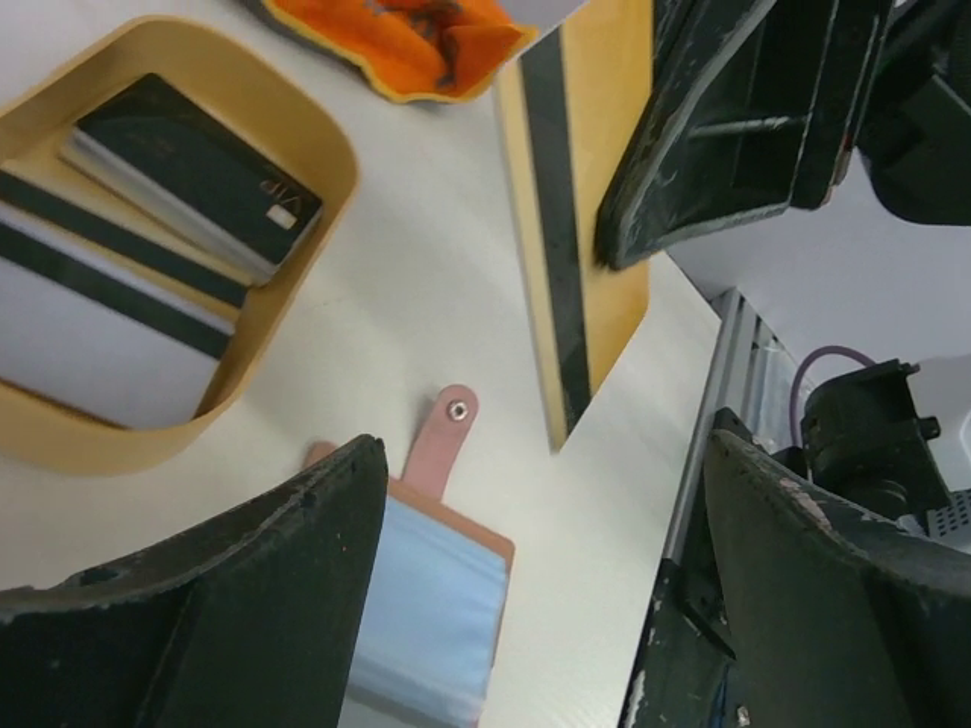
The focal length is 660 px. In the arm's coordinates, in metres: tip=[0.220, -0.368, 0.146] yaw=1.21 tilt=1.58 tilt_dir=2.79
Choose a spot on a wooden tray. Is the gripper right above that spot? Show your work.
Wooden tray: pixel (29, 428)
Spot straight below the gripper: (543, 448)
Offset right in the image: about -0.093 m
Offset up in the image: about 0.019 m
Image right, in the arm's axes = (cos(yaw), sin(yaw)) = (cos(1.21), sin(1.21)) = (0.353, 0.936)
Image up, in the arm's axes = (-sin(yaw), cos(yaw)) = (-0.936, 0.353)
Move = offset right * image right + offset up * image up = -0.093 * (0.353, 0.936) + 0.019 * (-0.936, 0.353) = (-0.051, -0.080) m
Goal = tip + move = (0.220, -0.368) + (-0.051, -0.080) = (0.169, -0.448) m
Length of the move = sqrt((-0.051)^2 + (-0.080)^2) = 0.095 m
Lined up (within 0.02 m)? 0.095 >= 0.02, so no
